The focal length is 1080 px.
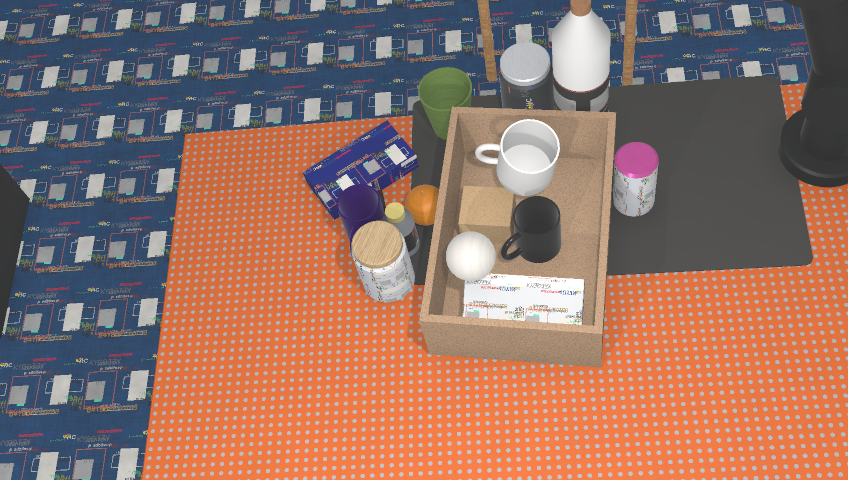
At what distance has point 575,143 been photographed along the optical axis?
1761 mm

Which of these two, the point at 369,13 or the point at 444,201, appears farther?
the point at 369,13

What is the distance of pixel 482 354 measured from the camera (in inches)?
64.28

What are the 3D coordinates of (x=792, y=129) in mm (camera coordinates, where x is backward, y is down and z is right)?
(-1735, -177, 590)

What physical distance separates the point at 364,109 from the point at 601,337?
5.589 feet

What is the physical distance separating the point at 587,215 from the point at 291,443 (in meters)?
0.588

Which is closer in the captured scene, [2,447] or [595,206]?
[595,206]

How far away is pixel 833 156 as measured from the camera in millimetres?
1687

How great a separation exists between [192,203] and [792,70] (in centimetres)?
183.7

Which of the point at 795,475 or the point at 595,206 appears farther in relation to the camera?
the point at 595,206

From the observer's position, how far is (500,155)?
1.651 metres

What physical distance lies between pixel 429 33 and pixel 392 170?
1.491 metres

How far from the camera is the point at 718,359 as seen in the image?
1599mm

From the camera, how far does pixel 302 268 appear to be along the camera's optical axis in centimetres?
176.7

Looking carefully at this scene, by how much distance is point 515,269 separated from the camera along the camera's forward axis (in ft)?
5.612

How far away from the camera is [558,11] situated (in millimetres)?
3179

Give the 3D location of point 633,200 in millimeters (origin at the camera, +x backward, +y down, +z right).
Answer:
(-1687, -61, 326)

